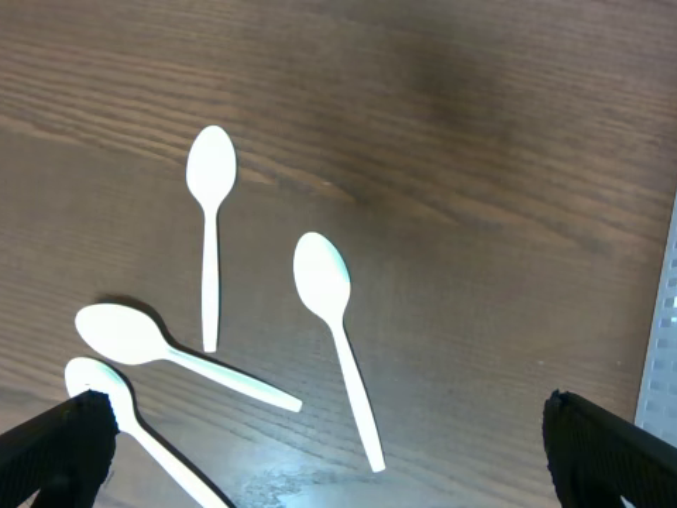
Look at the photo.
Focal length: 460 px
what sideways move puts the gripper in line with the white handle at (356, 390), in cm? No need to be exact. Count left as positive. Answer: -2
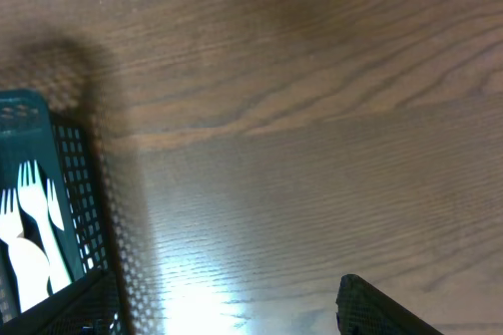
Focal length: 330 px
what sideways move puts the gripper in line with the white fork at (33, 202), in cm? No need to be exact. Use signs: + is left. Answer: +18
